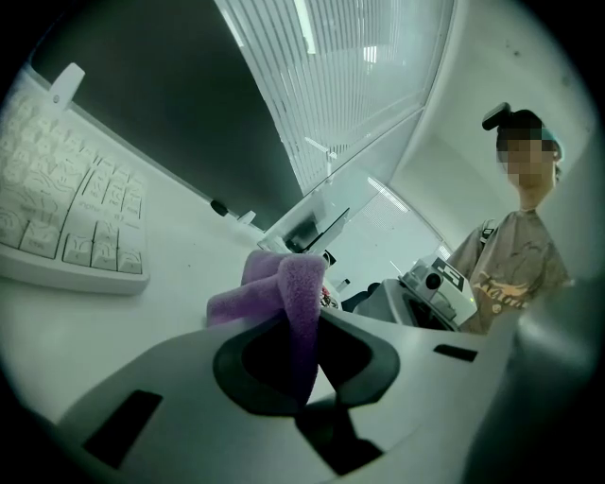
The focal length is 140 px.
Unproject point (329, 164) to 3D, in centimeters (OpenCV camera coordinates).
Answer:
(13.4, -35.9, 63.0)

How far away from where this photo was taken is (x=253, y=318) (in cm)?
7.9

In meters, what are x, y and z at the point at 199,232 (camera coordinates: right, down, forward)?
(-0.176, -0.014, 0.217)

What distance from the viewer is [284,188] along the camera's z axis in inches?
19.35

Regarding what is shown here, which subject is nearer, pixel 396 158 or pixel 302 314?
pixel 302 314

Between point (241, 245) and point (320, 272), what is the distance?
29.4cm

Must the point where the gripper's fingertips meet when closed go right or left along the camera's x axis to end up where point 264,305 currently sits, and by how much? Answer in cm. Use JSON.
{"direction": "left", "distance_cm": 3.5}

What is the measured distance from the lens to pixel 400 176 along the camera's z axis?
61.35 inches

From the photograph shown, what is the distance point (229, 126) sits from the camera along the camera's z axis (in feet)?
0.738

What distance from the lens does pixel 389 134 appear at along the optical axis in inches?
29.84

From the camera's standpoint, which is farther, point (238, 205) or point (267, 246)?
point (267, 246)

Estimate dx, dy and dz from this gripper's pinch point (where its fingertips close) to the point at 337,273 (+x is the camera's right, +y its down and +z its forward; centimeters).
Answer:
(47.8, 39.6, 173.1)

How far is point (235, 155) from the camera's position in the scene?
0.945 ft

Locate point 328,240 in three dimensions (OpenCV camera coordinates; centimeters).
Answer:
(20.9, 0.4, 109.2)

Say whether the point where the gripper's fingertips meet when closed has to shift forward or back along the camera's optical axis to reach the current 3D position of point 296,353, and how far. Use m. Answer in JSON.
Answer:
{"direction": "back", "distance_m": 0.030}

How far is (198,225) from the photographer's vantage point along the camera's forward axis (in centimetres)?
22.5

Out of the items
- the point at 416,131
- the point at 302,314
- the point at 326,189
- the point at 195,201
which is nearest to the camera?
the point at 302,314

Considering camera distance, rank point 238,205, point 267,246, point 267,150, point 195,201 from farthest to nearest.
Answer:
point 267,246
point 238,205
point 267,150
point 195,201

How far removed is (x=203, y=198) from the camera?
1.042 feet

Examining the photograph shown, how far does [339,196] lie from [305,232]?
0.364 metres

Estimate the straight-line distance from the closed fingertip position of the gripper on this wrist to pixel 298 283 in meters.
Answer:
0.035

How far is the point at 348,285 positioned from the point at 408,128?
1.848 m

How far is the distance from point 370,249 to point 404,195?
0.930 metres

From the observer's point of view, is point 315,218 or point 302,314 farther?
point 315,218

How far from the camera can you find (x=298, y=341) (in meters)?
0.081

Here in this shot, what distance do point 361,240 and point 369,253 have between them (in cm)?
20.5

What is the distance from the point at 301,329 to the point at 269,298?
31mm
